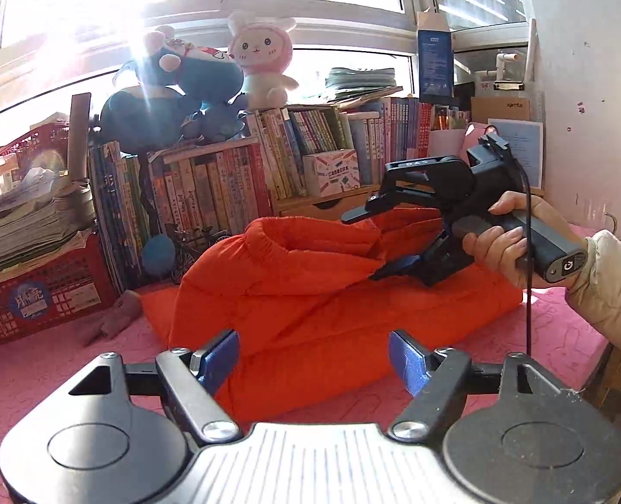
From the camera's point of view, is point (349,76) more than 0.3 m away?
yes
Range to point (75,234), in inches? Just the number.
16.6
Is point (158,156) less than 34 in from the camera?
yes
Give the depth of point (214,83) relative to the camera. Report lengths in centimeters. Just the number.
55.6
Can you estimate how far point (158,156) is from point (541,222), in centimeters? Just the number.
60.9
